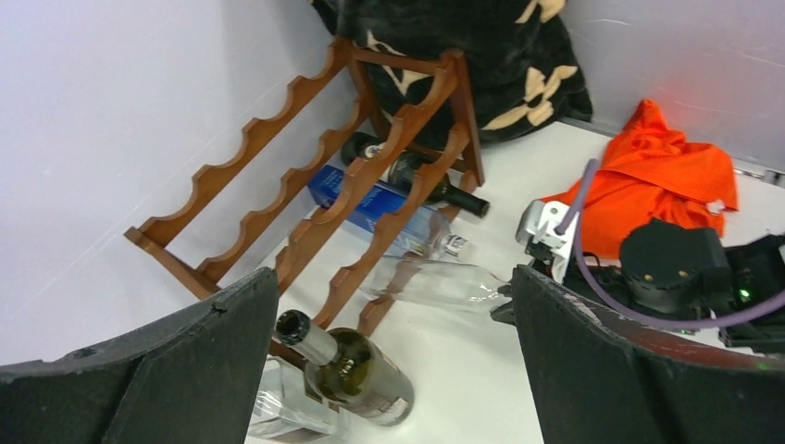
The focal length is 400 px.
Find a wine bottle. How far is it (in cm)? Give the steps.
Pixel: (451, 286)
Edges: (433, 306), (440, 262)
Size in pixels = √((440 − 433)² + (306 − 262)²) = 45 px
Actual size ≈ 6.4 cm
Depth = focal length × actual size ÷ size in pixels = 400 × 6.4 ÷ 45 = 56.9 cm
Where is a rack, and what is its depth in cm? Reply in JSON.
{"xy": [159, 230], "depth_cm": 50.7}
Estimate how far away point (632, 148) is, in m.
0.614
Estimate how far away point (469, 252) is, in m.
0.650
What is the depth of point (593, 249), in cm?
56.3
